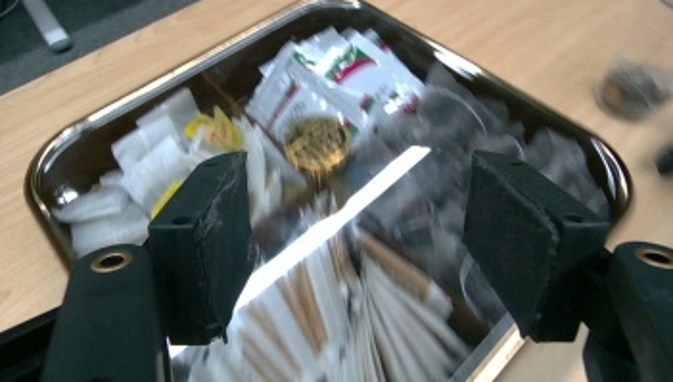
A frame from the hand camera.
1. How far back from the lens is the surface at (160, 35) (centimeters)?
39.6 cm
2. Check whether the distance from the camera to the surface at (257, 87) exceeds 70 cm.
No
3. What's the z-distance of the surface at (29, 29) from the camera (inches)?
59.9 in
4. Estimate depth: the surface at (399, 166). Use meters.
0.232 m
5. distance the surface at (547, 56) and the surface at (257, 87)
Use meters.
0.253 m
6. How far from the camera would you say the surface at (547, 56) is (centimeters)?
36.6 cm
